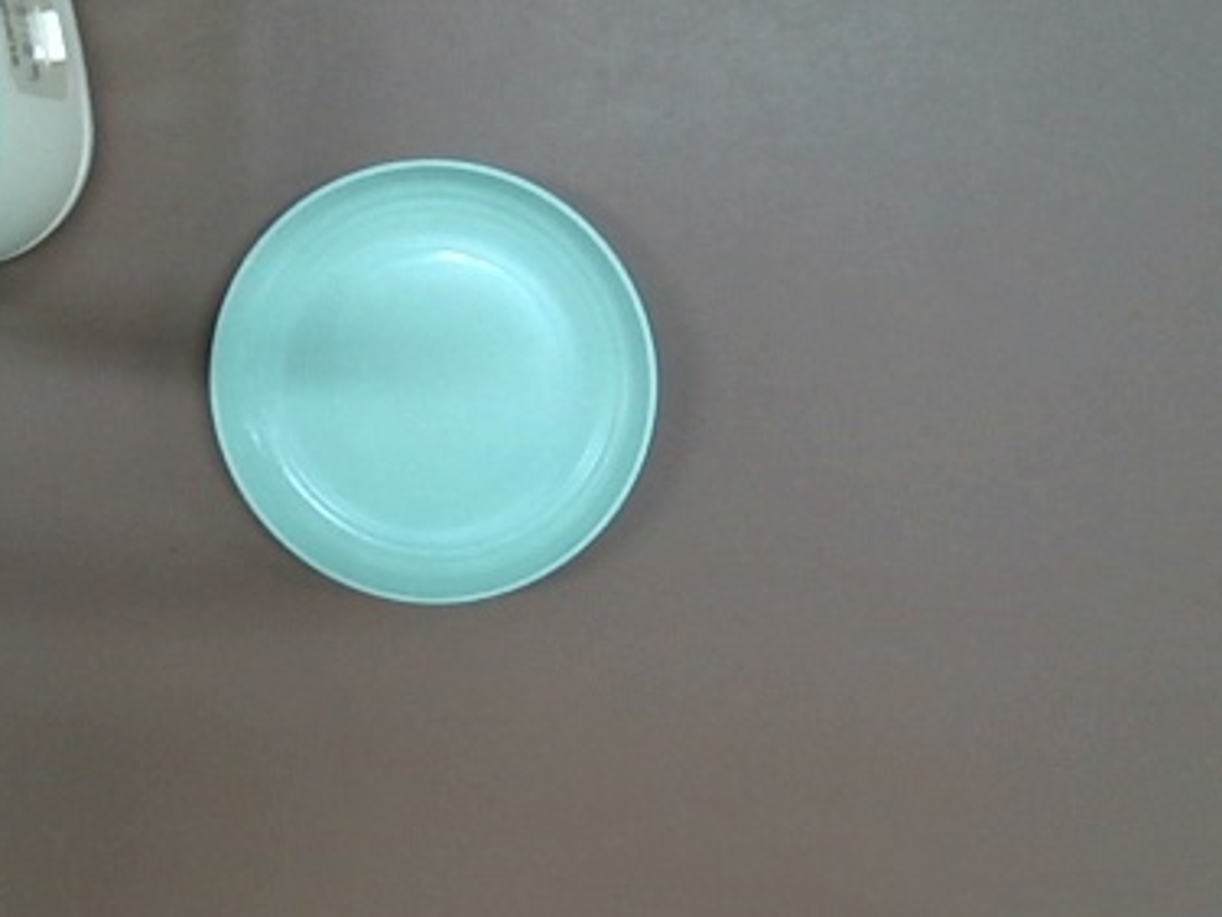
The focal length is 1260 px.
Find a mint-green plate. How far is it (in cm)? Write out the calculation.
Location: (433, 352)
Edges: (212, 383), (654, 383)
Span in pixels = 654 - 212 = 442 px
Real span ≈ 19.6 cm
Distance = focal length · real span / span in pixels = 1260 · 19.6 / 442 = 55.9 cm
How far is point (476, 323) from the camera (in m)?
0.56
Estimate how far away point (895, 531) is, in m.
0.60
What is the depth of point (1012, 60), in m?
0.54
